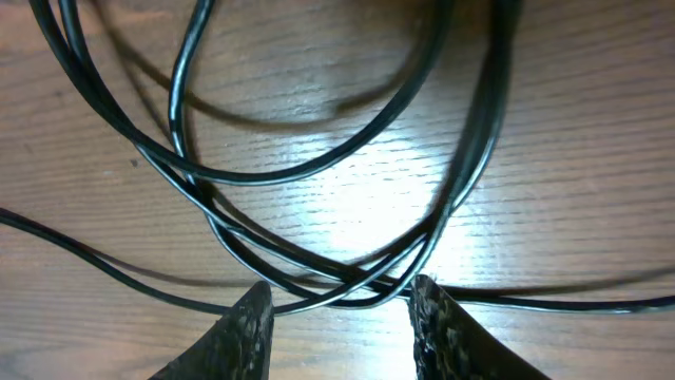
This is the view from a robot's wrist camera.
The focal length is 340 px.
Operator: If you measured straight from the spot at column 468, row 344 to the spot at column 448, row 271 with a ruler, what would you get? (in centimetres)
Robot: 8.7
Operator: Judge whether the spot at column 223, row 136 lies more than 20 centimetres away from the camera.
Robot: no
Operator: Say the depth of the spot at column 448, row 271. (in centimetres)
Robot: 14.4
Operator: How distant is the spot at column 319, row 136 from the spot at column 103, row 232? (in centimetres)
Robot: 12.8
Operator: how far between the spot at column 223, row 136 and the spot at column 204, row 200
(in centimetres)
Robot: 3.0
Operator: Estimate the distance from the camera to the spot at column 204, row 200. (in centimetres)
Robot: 14.3
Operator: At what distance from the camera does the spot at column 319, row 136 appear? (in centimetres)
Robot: 12.3
